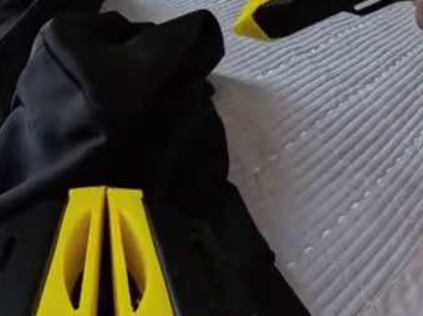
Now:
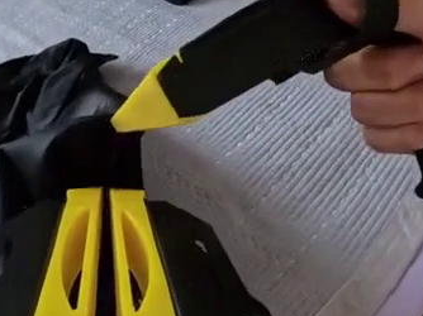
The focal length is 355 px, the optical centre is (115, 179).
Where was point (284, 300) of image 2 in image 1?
[317, 286]
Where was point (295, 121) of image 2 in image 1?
[331, 70]
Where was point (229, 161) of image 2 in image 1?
[246, 93]
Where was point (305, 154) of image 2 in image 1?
[344, 106]
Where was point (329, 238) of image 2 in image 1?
[377, 211]
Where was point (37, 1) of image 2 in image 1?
out of view
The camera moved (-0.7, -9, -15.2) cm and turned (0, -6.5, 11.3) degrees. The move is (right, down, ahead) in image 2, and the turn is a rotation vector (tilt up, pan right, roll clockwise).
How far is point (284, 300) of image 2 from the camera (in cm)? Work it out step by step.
Same point in image 1: (317, 286)
Lens distortion: too large to triangulate
Depth by eye ≈ 35.7 cm
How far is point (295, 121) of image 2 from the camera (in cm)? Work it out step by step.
Same point in image 1: (331, 70)
Lens distortion: too large to triangulate
Depth by eye ≈ 47.6 cm
